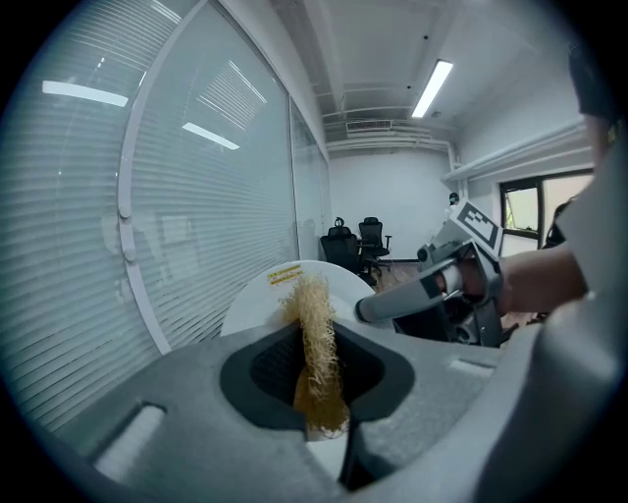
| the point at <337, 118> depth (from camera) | 241 centimetres |
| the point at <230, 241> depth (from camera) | 56 centimetres |
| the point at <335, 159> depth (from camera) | 317 centimetres |
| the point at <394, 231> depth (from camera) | 308 centimetres |
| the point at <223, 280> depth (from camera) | 51 centimetres |
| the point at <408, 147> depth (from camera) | 273 centimetres |
